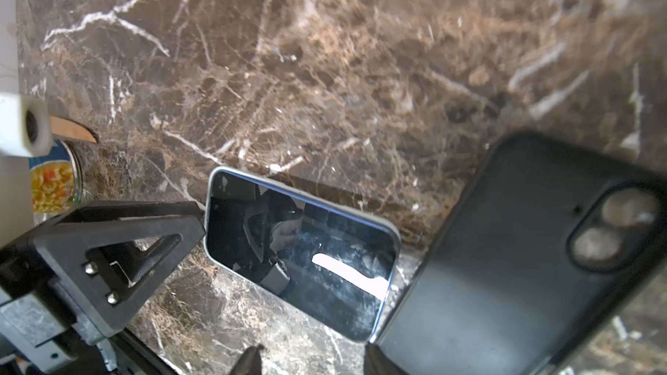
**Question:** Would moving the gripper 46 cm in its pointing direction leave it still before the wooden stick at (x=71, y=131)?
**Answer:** nope

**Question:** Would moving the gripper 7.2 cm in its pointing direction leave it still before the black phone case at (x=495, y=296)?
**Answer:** nope

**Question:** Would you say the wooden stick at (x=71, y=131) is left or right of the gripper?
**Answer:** left

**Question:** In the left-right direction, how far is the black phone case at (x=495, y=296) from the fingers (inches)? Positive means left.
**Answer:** -3.8

